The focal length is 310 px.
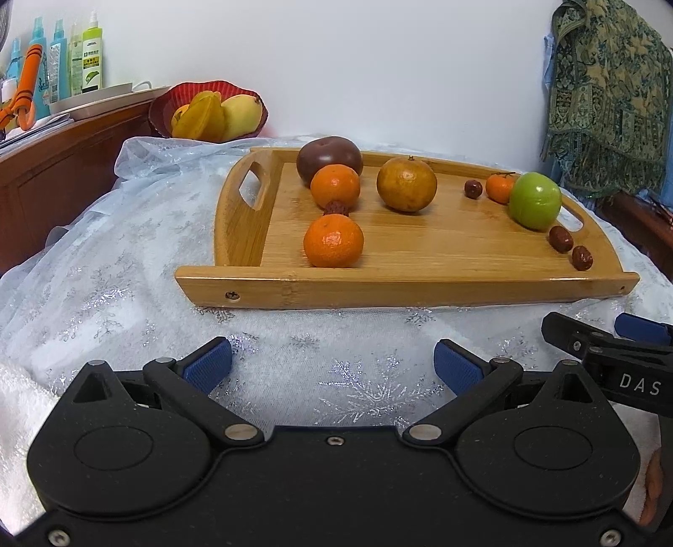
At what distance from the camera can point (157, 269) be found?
203 mm

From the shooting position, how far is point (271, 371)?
5.84 inches

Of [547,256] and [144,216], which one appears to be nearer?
[547,256]

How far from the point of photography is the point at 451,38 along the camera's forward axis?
0.547 m

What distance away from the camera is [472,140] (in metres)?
0.694

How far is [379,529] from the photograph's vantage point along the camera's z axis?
0.035 meters

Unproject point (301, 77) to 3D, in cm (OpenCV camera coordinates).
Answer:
(-7.4, -41.1, 59.6)

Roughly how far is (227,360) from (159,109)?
536 millimetres

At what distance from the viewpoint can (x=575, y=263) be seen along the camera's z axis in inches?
8.94

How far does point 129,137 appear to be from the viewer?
1.349 ft

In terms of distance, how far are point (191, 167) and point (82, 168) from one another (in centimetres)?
16.4

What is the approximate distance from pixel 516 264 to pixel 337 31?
60.7 cm

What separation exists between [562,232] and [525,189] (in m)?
0.057

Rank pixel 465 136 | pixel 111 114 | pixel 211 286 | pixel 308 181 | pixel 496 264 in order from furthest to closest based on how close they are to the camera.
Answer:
pixel 465 136
pixel 111 114
pixel 308 181
pixel 496 264
pixel 211 286

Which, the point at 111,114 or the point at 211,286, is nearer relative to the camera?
the point at 211,286

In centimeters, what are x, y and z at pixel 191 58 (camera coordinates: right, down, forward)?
(-32.1, -46.3, 53.6)

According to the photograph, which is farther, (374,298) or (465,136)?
(465,136)

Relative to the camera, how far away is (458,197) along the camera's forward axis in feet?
1.075

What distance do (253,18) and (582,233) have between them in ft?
2.328

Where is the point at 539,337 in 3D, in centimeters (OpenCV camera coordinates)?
(13.8, 4.9, 17.5)

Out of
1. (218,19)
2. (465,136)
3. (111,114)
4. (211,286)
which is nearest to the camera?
(211,286)

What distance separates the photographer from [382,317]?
0.586ft

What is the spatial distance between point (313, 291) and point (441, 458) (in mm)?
124
